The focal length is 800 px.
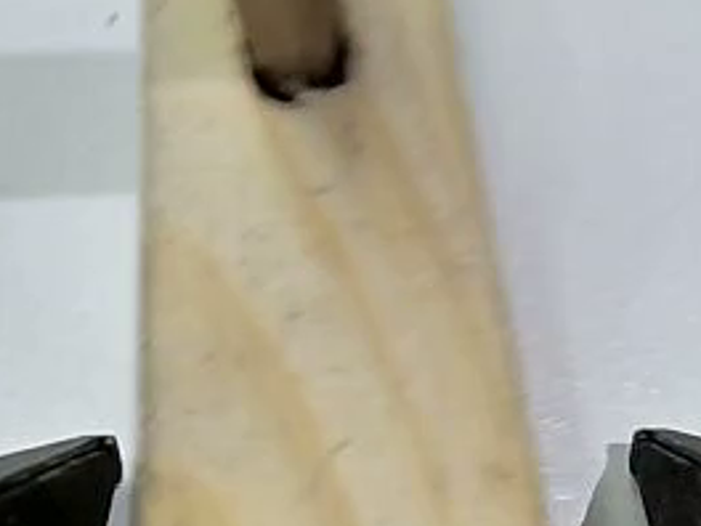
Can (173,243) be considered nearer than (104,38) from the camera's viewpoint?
Yes

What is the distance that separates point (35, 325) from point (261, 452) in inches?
1.60

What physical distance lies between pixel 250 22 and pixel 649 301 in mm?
61

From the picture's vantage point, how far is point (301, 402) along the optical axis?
87 millimetres

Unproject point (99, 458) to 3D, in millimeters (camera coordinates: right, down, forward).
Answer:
(-29, 22, 89)

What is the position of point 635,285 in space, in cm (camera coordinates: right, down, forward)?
(3.8, 0.3, 11.0)

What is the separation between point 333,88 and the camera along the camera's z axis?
10.6cm

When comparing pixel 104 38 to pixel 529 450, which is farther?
pixel 104 38

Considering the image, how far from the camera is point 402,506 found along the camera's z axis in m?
0.08

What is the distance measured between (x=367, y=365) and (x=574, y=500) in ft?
0.11

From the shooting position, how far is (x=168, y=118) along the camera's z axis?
106 millimetres

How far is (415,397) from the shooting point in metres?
0.09

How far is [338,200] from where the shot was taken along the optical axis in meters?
0.10

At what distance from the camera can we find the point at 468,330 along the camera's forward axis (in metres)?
0.09

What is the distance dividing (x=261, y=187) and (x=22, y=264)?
0.122 ft

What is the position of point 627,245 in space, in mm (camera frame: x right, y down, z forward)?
(38, -2, 112)

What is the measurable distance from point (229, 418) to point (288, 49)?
44mm

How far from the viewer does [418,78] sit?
0.10 meters

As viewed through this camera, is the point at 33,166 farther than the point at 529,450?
Yes

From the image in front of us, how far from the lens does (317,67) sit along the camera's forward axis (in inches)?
4.14

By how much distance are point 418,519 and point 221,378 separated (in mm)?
27
